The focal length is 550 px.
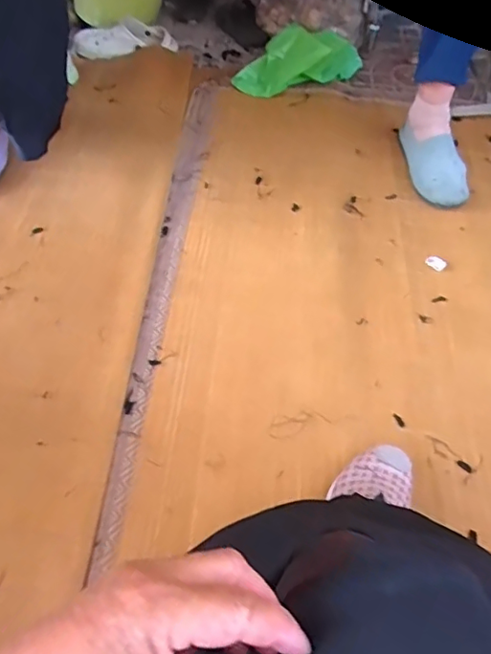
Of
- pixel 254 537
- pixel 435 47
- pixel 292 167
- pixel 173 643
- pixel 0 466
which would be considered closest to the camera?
pixel 173 643

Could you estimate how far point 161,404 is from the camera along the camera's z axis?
2.517ft

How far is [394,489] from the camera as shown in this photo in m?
0.668

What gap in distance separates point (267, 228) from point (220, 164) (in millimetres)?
202

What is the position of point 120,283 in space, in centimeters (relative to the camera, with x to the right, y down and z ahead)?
(-20.4, -7.1, 89.0)

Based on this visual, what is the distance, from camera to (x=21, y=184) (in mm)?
997

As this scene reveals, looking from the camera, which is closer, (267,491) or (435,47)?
(267,491)

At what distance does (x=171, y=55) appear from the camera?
1.289m

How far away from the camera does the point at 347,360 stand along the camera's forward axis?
32.42 inches

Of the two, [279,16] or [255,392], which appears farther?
[279,16]

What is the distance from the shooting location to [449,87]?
3.300ft

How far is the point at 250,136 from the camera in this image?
3.763 ft

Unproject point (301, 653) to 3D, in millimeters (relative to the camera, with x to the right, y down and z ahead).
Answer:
(22, 134, 238)

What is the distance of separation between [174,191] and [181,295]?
10.04 inches

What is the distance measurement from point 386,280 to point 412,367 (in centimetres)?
16.6

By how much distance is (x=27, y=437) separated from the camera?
2.402ft

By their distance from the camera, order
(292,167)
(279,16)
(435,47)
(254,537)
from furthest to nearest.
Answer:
(279,16), (292,167), (435,47), (254,537)

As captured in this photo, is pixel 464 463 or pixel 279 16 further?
pixel 279 16

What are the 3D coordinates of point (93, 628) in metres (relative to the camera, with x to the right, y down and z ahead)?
(-0.056, 0.110, 0.208)

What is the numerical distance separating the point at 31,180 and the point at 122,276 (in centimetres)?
28.7

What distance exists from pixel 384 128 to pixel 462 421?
26.46 inches

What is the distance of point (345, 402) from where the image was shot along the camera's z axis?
0.788 meters

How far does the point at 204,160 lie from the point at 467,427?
0.681 metres
